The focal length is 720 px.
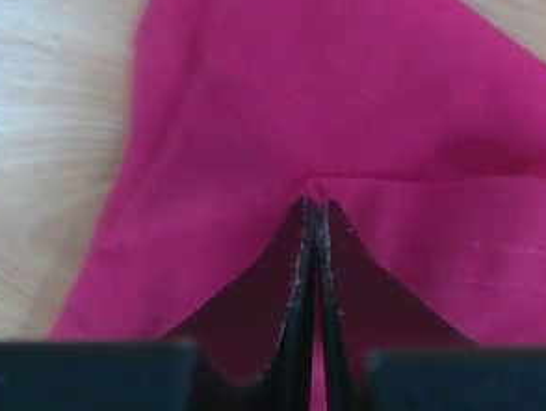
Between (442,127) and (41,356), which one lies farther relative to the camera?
(442,127)

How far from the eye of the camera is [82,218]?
15.2 cm

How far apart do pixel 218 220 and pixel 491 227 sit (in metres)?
0.05

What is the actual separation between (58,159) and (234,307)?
67 millimetres

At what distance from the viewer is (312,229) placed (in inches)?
5.35

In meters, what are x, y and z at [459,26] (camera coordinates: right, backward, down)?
(0.037, -0.138, -0.035)

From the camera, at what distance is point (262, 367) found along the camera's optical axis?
7.5cm

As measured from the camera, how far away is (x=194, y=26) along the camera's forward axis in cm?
13.4

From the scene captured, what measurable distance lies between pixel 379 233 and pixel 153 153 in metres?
0.05

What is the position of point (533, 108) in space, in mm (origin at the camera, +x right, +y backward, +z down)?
(54, -145, -20)

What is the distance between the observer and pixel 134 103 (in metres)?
0.14

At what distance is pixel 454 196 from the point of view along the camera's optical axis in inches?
5.58

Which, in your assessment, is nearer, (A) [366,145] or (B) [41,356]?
(B) [41,356]

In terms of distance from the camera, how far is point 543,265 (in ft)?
0.44

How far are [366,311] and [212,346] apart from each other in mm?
22

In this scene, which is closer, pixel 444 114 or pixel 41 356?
pixel 41 356

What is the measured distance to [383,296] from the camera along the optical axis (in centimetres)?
10.0

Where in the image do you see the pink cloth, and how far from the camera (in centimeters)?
[350,41], 13.7 centimeters
